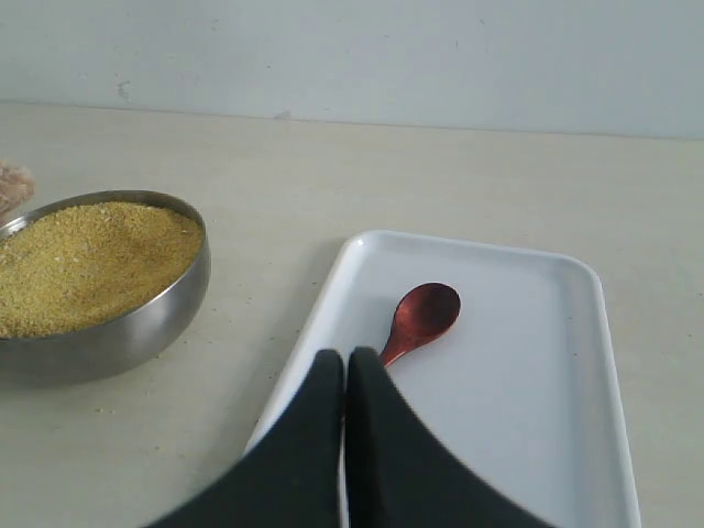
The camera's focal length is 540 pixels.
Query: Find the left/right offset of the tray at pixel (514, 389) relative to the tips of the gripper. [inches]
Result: right 4.1
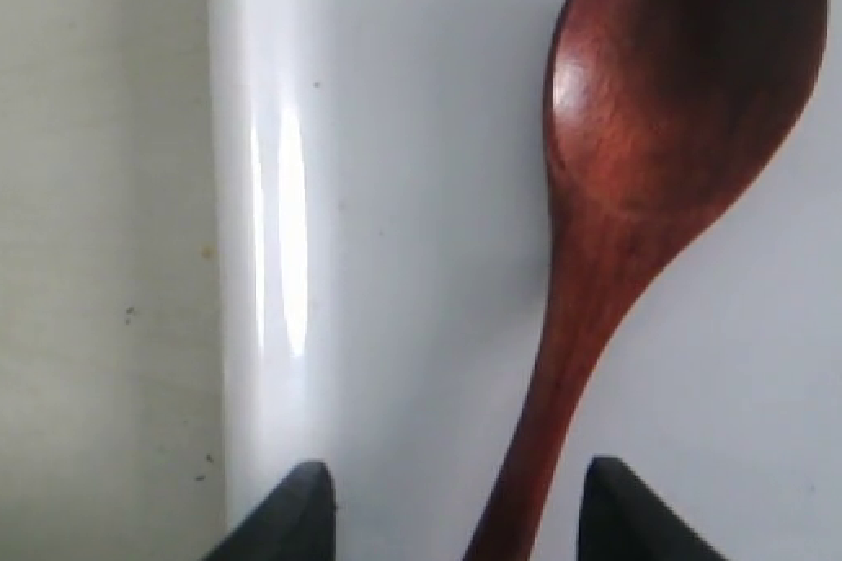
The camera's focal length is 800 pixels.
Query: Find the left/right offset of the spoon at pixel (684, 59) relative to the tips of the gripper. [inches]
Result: right 1.5
